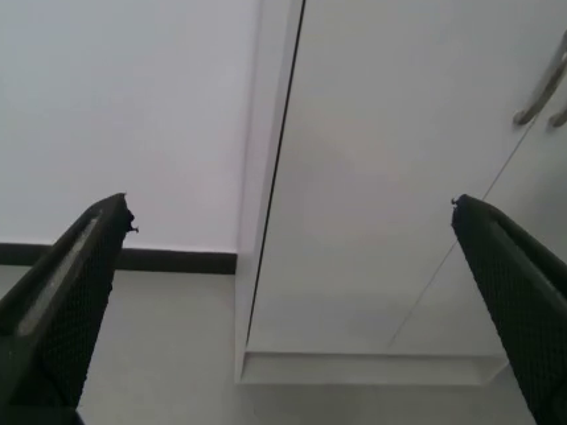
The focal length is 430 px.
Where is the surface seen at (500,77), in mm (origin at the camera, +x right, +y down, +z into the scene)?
(170, -107, 353)

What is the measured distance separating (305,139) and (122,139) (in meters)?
0.371

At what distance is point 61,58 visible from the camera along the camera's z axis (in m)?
0.546

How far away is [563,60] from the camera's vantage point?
1.118 ft

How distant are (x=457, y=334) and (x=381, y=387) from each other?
191 millimetres

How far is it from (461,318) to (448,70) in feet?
1.295

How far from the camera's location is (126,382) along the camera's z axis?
26.93 inches

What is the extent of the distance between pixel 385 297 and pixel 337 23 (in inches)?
14.11

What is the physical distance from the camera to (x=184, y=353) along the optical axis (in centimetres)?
73.5

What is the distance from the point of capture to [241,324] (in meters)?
0.647

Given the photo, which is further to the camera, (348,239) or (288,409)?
(288,409)

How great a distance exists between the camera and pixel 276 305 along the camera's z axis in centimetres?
54.1

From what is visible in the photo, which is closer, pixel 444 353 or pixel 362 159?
pixel 362 159

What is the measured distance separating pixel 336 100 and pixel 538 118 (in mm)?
182

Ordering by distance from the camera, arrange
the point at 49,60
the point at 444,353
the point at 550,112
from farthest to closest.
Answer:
the point at 444,353
the point at 49,60
the point at 550,112

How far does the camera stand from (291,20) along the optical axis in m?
0.299

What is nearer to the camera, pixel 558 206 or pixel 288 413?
pixel 558 206

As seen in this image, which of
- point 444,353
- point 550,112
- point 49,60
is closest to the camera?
point 550,112

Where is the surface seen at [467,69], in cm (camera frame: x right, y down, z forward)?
(14.1, -11.1, 34.4)

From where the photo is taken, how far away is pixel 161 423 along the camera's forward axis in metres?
0.653

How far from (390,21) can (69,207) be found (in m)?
0.604

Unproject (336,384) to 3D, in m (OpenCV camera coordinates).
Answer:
(0.090, 0.302, 0.752)

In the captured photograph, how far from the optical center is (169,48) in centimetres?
55.0
